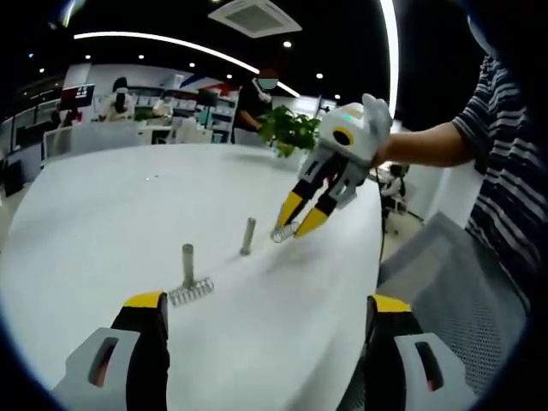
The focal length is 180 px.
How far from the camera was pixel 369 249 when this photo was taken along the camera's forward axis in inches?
14.26

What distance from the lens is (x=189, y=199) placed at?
1.238ft

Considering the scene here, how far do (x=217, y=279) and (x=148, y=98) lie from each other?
512.5cm

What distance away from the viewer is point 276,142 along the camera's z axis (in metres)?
0.863

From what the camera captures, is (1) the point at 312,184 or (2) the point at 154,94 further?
(2) the point at 154,94

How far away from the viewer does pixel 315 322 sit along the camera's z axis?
0.584 ft

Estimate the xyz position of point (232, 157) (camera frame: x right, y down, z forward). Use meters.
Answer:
(-0.214, -0.296, 0.927)

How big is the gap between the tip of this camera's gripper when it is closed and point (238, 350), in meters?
0.080

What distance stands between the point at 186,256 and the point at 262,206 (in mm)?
286

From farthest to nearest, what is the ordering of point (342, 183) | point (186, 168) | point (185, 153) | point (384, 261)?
point (185, 153)
point (186, 168)
point (384, 261)
point (342, 183)

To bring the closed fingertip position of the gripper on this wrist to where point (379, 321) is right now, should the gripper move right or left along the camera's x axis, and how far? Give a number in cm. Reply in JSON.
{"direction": "right", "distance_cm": 5.1}

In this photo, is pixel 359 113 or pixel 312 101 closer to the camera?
pixel 359 113

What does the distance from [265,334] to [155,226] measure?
23.8cm

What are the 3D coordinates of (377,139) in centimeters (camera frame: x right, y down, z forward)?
(11.9, -8.3, 17.0)

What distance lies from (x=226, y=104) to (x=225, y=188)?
211.95 inches

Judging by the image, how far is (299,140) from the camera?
33.22 inches

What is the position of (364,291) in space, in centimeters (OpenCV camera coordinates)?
(14.4, 12.4, 23.8)

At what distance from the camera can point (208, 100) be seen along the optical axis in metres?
3.175

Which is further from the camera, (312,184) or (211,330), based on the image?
(312,184)

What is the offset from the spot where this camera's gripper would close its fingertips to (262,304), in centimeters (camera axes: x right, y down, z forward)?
(-1.5, 4.7, 7.4)

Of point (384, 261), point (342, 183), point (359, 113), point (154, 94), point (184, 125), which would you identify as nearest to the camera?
point (359, 113)

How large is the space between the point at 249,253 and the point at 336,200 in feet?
0.482

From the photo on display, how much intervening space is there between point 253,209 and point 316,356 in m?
0.321

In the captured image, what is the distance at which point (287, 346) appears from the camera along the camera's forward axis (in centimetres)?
14.5

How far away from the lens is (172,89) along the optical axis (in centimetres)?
341.3

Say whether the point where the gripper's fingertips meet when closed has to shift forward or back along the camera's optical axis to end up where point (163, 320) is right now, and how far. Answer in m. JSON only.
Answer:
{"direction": "back", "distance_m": 0.045}

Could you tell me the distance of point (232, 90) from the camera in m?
4.535
